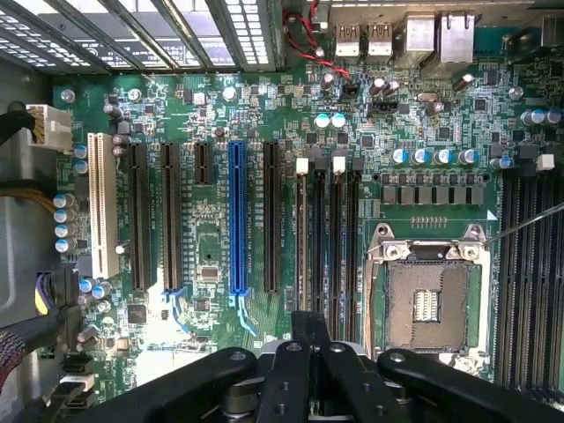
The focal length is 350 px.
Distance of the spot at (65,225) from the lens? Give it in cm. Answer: 21.1 cm
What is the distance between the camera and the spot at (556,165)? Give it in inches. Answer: 7.8 in
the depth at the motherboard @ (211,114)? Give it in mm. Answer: 211 mm
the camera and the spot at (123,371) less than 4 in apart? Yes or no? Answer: no
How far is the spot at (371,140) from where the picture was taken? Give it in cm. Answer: 20.8 cm
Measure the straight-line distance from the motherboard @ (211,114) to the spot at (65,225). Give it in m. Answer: 0.113 m
